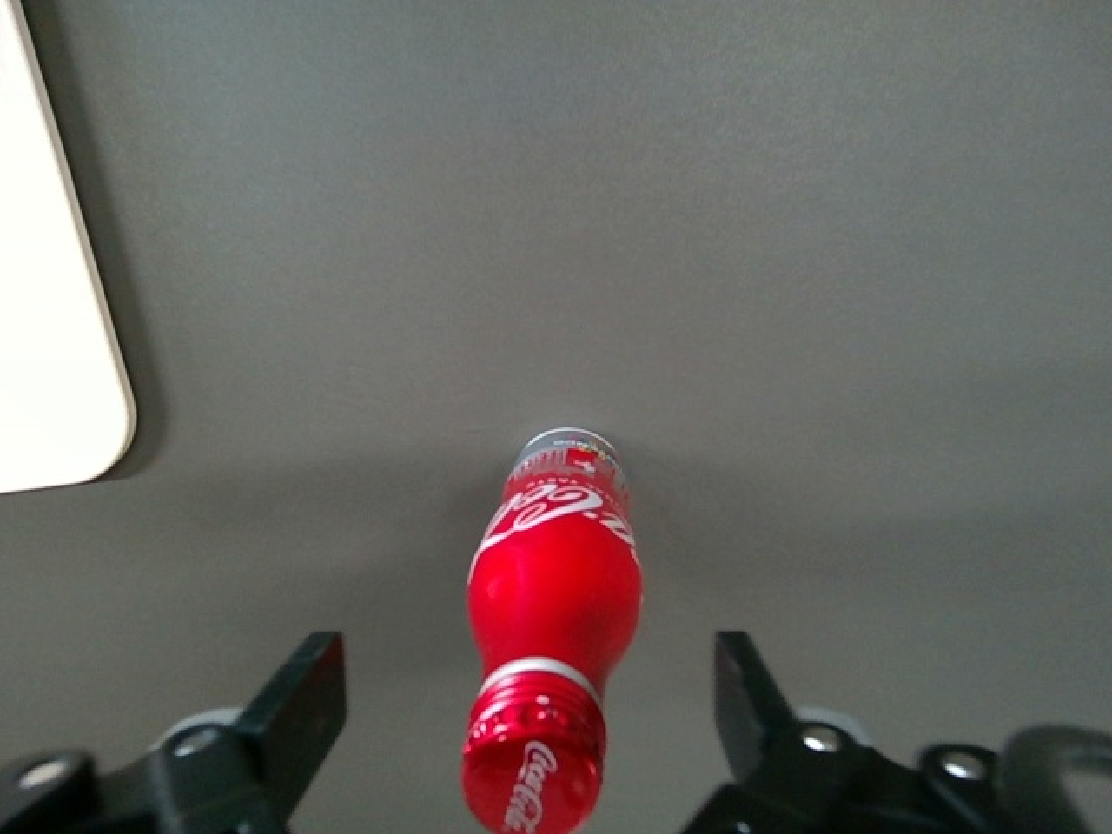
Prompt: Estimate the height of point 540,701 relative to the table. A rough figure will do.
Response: Approximately 7 in.

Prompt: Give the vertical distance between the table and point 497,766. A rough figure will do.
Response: Approximately 7 in.

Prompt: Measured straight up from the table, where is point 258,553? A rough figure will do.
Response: Approximately 0 in.

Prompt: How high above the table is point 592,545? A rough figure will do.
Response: Approximately 5 in.

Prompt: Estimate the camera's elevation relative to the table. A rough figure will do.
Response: Approximately 11 in.

